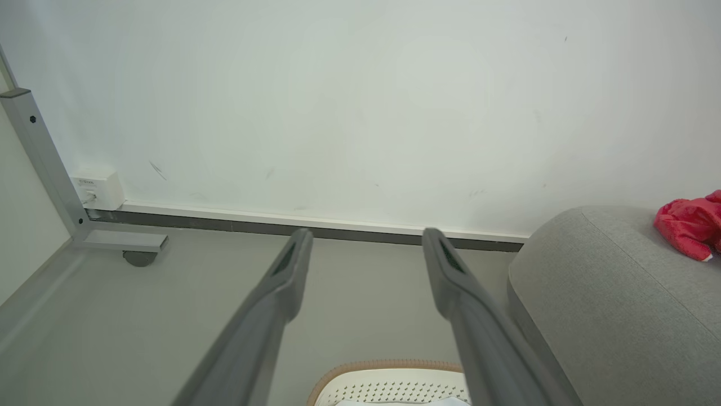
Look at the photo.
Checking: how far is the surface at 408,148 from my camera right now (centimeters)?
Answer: 67.4 centimeters
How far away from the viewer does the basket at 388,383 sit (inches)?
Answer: 16.7 inches
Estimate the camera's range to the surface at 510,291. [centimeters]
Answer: 65.0 centimeters
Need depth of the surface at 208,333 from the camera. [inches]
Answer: 21.3 inches
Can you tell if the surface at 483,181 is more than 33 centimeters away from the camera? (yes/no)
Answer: yes
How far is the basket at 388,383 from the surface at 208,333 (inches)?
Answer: 14.5 inches
